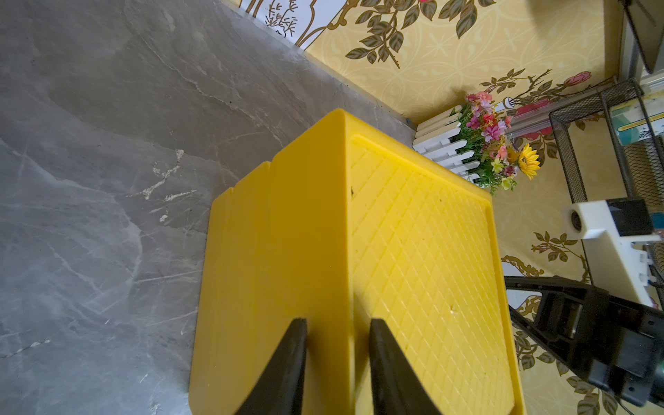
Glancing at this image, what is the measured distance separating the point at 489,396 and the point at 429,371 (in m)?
0.071

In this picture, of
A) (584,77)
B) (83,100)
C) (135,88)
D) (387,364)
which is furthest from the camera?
(584,77)

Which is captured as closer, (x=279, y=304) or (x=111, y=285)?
(x=279, y=304)

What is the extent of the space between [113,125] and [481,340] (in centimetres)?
34.8

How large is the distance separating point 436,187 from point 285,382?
12.4 centimetres

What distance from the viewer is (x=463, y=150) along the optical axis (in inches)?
21.80

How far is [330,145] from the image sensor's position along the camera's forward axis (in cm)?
9.8

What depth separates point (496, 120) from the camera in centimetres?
48.8

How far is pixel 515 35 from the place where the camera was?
1.322ft

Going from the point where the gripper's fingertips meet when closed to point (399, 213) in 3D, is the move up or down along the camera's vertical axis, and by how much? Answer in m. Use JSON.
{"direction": "up", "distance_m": 0.045}

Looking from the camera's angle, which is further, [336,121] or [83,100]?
[83,100]

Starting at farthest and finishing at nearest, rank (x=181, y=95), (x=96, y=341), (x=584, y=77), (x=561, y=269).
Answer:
1. (x=561, y=269)
2. (x=584, y=77)
3. (x=181, y=95)
4. (x=96, y=341)

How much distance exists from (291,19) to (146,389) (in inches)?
18.61

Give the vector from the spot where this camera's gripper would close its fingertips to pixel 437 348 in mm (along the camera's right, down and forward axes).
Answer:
(51, 17, 19)

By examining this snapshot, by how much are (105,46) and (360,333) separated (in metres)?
0.333

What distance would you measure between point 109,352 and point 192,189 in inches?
5.84

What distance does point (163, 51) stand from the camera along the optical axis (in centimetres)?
25.9

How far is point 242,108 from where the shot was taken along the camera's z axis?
0.309 metres

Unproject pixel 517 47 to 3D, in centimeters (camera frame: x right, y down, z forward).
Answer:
(34.0, -26.6, 42.7)

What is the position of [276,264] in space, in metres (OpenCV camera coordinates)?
(-0.029, 0.030, 0.117)

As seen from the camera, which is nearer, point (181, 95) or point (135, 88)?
point (135, 88)

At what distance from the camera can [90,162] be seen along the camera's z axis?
207mm

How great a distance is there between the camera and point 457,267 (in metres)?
0.144

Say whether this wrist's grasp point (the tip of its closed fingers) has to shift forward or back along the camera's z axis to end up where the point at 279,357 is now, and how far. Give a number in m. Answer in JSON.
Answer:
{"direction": "back", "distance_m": 0.024}

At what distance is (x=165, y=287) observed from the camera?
0.740 ft

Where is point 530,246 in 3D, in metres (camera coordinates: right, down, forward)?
(0.532, 0.114, 0.625)

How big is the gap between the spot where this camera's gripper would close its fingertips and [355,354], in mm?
20
